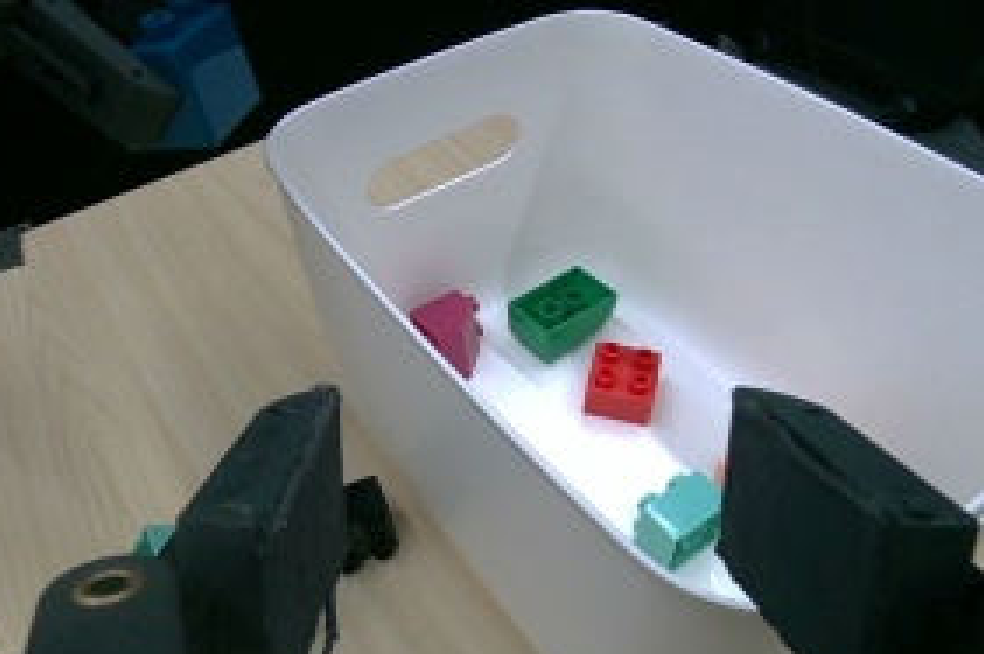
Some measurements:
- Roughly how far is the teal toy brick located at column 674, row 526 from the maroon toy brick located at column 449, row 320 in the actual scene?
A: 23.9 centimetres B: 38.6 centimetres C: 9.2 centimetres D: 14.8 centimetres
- D
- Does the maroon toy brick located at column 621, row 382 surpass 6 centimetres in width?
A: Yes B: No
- B
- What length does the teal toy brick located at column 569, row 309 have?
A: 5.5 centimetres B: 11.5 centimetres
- A
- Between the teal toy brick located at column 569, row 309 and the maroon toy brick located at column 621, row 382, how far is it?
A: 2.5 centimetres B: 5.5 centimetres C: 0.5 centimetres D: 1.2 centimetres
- B
